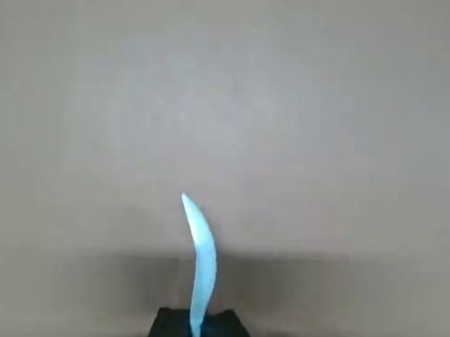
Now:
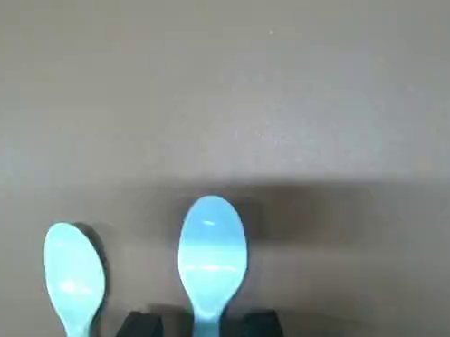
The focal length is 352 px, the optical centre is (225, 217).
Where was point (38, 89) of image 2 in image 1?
out of view
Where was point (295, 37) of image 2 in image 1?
out of view
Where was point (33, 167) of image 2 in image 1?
out of view
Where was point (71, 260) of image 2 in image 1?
out of view
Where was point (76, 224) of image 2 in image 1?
out of view
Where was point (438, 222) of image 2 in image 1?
out of view
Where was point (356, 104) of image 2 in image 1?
out of view
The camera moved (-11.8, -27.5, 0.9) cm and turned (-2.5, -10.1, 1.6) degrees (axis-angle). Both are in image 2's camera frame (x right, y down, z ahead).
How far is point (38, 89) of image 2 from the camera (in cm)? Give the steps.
In image 1: out of view, so can't triangulate
Depth by eye ≈ 17.9 cm
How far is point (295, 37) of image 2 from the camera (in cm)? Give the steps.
In image 1: out of view, so can't triangulate
Depth by eye ≈ 15.3 cm
